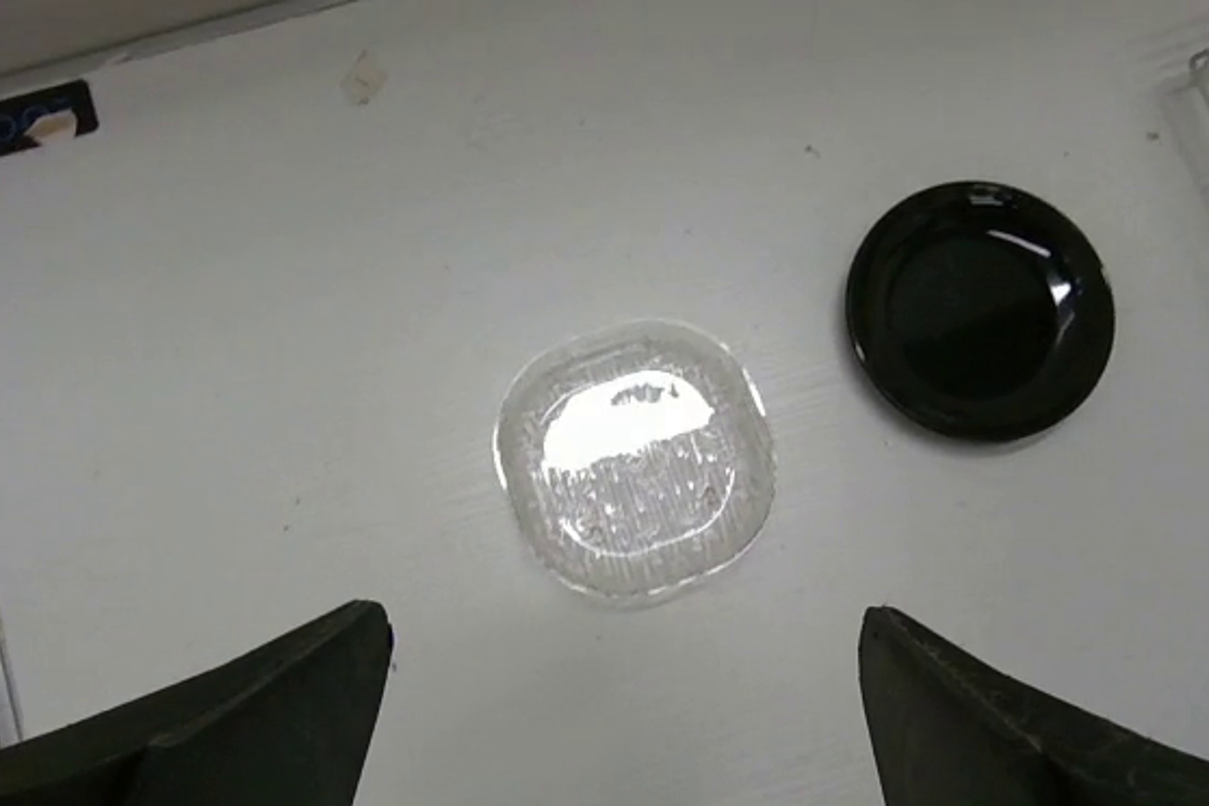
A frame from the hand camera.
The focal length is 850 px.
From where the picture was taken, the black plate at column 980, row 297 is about 48cm away.
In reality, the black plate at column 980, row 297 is 15cm wide.
